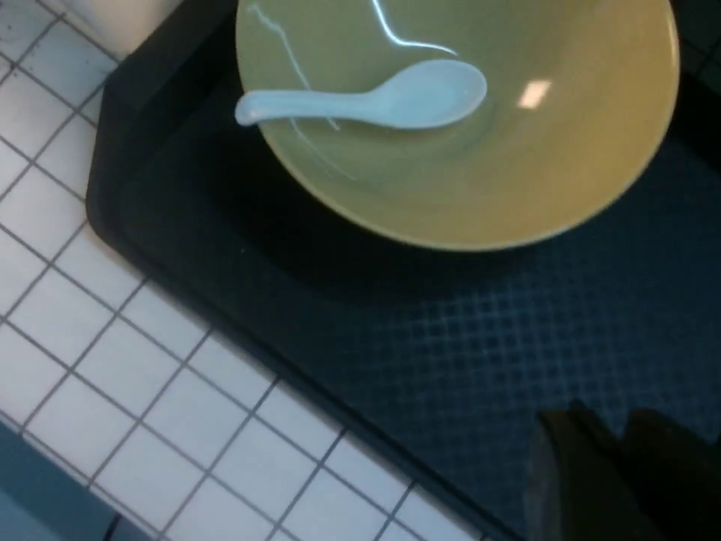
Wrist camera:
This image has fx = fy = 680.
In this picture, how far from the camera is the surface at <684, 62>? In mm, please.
452 mm
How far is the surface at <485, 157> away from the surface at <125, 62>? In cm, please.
21.1 cm
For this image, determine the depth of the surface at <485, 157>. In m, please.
0.397 m
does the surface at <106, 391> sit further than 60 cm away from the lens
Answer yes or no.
no
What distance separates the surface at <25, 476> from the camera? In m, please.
0.367 m
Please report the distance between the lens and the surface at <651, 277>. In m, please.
0.415 m
